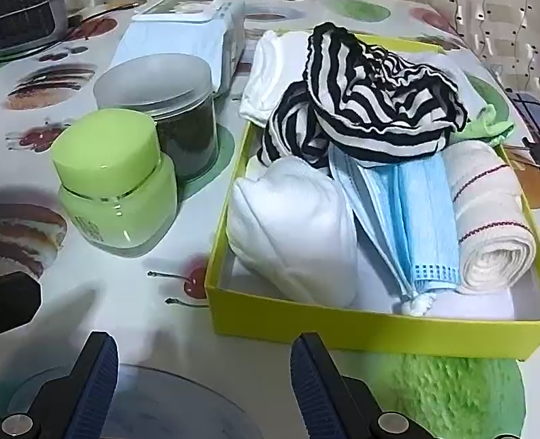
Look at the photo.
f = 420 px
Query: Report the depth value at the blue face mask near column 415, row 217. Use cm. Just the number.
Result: 17.1
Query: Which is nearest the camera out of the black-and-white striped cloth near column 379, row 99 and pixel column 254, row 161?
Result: black-and-white striped cloth near column 379, row 99
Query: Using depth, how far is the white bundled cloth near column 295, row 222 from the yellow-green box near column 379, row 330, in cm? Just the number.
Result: 5.4
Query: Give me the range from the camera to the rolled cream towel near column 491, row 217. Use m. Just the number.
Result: 0.164
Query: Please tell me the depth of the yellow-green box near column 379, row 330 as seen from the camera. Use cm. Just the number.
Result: 15.7
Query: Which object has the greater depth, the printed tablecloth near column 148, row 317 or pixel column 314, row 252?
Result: printed tablecloth near column 148, row 317
